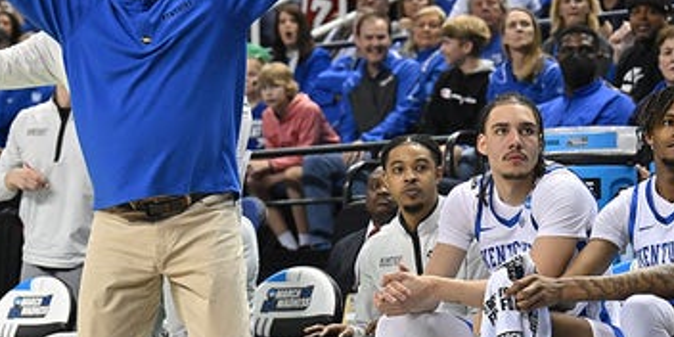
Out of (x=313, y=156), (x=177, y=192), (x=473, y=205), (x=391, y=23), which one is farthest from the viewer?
(x=391, y=23)

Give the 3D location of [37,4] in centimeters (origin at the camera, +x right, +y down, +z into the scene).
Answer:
(-93, -51, 628)

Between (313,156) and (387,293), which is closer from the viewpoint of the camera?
(387,293)

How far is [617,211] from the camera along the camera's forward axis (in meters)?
7.11

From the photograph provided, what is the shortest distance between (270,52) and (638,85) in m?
3.46

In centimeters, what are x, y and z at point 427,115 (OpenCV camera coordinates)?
(48, -28, 1071)

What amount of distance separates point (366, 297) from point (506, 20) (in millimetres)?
3079

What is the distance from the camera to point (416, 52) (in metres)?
12.3

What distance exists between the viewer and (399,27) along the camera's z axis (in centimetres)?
1340

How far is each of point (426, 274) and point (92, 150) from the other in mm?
1595

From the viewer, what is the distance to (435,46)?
39.0 feet

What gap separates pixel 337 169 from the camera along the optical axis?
35.8 ft

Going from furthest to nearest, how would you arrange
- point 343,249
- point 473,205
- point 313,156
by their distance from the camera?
1. point 313,156
2. point 343,249
3. point 473,205

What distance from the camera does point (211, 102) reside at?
6.07 meters

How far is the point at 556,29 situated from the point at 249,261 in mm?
3166

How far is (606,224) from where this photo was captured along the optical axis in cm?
708

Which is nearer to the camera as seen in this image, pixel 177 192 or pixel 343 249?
pixel 177 192

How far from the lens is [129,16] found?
20.2 feet

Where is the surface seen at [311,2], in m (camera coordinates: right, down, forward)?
(-0.19, -1.20, 14.75)

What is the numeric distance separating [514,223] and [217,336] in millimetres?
1633

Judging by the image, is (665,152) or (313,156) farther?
(313,156)

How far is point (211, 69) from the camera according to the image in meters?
6.09

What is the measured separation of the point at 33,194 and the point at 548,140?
2.38m
